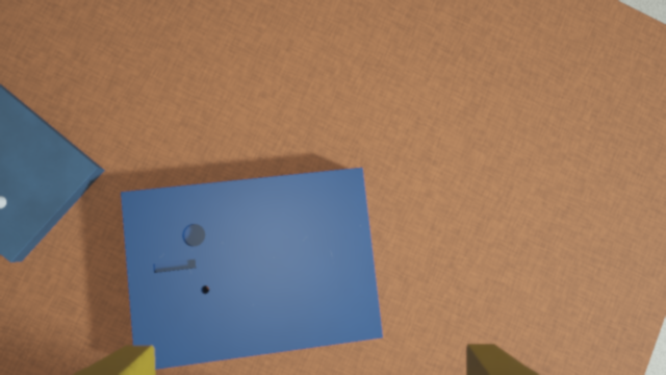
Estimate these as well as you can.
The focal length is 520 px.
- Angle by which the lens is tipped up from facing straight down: 8°
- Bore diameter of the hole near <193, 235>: 2.0 cm
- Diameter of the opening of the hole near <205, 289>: 0.7 cm
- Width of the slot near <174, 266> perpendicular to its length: 0.8 cm
